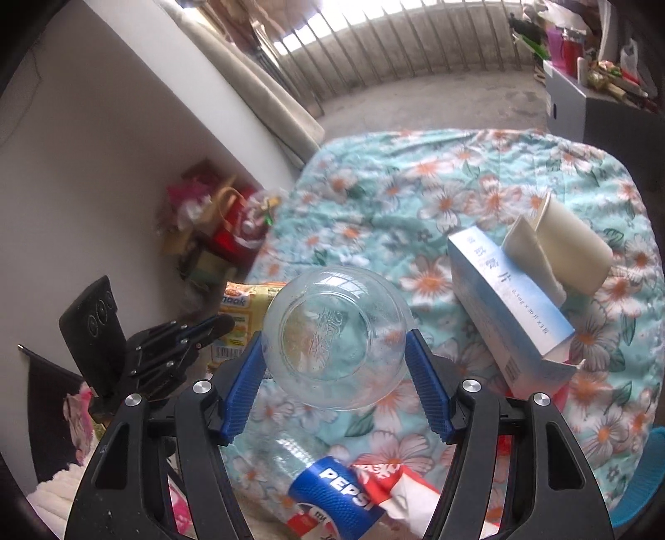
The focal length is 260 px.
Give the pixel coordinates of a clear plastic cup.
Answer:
(337, 337)

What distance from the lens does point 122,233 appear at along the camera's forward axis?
3.540 feet

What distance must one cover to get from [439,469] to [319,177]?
18.45 inches

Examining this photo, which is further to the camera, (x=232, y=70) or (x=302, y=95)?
(x=302, y=95)

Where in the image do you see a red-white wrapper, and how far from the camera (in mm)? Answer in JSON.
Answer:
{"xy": [399, 486], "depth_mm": 127}

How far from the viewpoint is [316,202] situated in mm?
429

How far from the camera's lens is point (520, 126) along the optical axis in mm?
912

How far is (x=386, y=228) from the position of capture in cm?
32.6

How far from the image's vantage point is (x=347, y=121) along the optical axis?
1.641 metres

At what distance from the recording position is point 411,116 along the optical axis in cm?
133.3

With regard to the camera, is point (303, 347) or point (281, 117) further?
point (281, 117)

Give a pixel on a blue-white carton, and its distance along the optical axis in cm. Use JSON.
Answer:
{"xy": [507, 308], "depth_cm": 14.1}

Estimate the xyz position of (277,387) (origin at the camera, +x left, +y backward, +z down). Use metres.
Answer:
(0.076, -0.297, 0.142)

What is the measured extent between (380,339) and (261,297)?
0.143 metres

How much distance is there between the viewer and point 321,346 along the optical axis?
0.423 ft

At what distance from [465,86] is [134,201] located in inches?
89.94

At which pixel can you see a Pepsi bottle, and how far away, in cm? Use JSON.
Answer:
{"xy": [333, 494], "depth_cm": 15.4}

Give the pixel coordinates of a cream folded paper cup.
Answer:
[570,245]

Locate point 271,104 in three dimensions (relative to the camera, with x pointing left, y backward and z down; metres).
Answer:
(0.355, -1.118, -0.912)

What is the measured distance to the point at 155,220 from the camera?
1233mm

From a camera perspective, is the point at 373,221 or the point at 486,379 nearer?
the point at 486,379

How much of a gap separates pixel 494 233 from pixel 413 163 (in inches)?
6.72
